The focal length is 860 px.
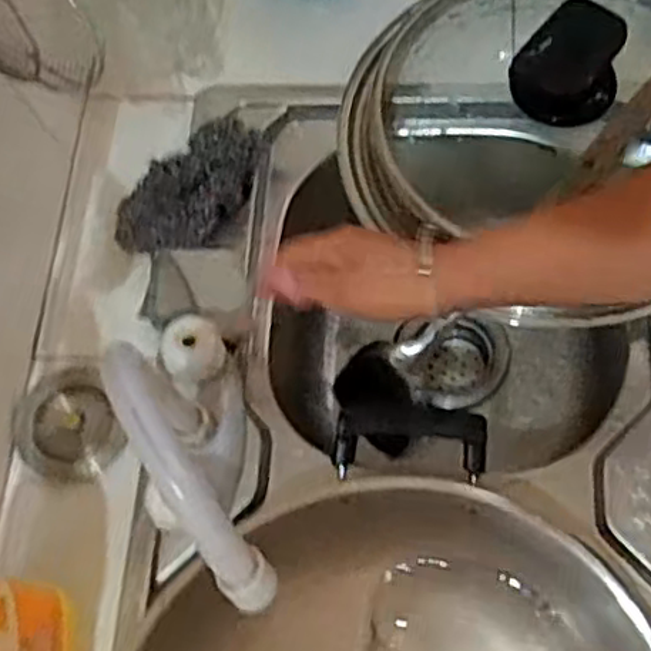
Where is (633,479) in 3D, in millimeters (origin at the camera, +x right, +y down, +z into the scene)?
(216, 107, 579)

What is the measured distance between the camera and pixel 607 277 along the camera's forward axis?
1.538 ft

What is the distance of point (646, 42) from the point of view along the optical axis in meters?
0.70

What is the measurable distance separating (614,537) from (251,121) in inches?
17.13

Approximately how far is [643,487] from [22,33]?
1.749ft

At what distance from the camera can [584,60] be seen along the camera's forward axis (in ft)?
1.98

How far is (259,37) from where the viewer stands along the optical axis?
0.78m

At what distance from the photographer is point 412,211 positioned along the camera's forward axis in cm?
65.3

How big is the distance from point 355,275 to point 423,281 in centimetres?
4.8

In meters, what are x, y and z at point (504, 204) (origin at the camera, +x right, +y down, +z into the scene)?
(0.170, -0.113, 0.785)

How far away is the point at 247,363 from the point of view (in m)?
0.67

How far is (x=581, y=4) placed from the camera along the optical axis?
59.7 cm

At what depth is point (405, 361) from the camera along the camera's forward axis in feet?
2.42

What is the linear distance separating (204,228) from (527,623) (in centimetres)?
37.9

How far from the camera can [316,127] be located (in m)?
0.74

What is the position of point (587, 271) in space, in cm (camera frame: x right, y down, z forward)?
(14.8, -3.1, 46.7)
